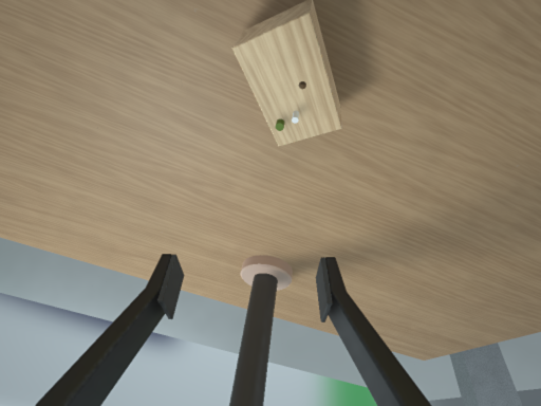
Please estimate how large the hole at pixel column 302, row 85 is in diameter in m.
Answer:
0.006 m
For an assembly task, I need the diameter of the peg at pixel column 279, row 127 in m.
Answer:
0.007 m
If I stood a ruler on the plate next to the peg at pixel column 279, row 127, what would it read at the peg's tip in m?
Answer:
0.007 m
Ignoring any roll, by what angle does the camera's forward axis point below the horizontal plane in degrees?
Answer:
43 deg
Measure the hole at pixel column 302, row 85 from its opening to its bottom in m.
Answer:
0.007 m
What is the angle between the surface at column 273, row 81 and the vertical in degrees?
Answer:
90 deg
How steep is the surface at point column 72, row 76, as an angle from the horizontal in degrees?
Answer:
0 deg
